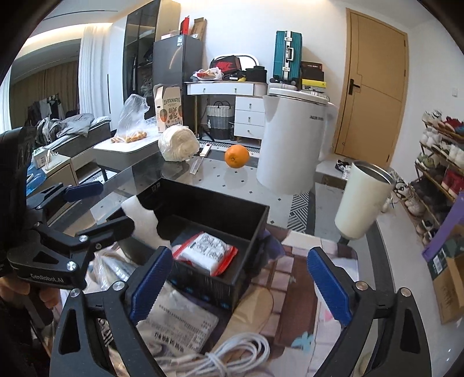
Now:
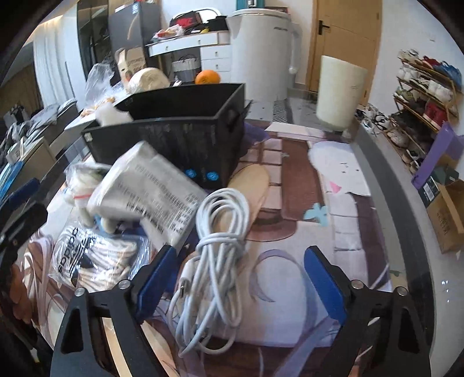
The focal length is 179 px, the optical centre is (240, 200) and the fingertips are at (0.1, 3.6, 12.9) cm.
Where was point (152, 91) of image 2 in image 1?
[180, 176]
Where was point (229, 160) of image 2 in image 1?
[241, 283]
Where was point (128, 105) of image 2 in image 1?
[155, 190]
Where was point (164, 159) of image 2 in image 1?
[182, 293]
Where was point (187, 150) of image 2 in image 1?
[205, 288]
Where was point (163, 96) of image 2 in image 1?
[189, 193]
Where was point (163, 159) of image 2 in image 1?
[182, 293]
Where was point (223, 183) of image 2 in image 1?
[232, 308]
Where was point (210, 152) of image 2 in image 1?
[225, 297]
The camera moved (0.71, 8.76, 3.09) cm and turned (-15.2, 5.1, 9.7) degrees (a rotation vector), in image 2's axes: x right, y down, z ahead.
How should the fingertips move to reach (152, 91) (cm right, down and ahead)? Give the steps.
Same point in image 1: (180, 176)
Lens distortion: too large to triangulate
Depth ≈ 20.0 cm
Right of the camera ≈ -12.8 cm
Down from the camera ≈ -15.9 cm
Offset = (right, down, depth) − fingertips = (-12.8, -15.9, 20.0) − (0.1, 3.6, 12.9) = (-12.9, -19.5, 7.1) cm
Between the fingers? no
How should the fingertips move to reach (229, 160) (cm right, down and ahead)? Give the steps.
Same point in image 1: (241, 283)
Lens distortion: too large to triangulate
Depth ≈ 16.6 cm
Right of the camera = (x − centre x) × depth ÷ focal length = (229 − 240) × 16.6 ÷ 179 = -1.0 cm
Down from the camera = (y − centre y) × depth ÷ focal length = (160 − 200) × 16.6 ÷ 179 = -3.7 cm
Offset = (right, down, depth) − fingertips = (-1.0, -3.7, 16.6) − (0.1, 3.6, 12.9) = (-1.1, -7.3, 3.7) cm
Between the fingers? no
